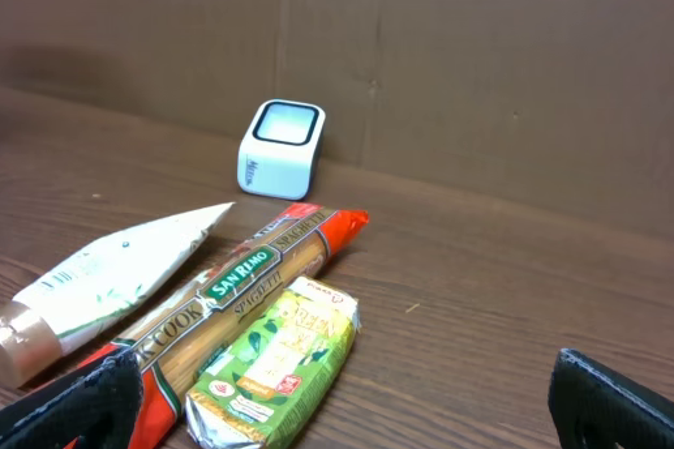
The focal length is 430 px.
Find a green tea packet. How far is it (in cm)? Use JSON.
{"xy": [252, 400], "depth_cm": 24.1}
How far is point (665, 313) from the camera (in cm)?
40.4
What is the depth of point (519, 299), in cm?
39.9
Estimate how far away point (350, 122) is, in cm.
61.7
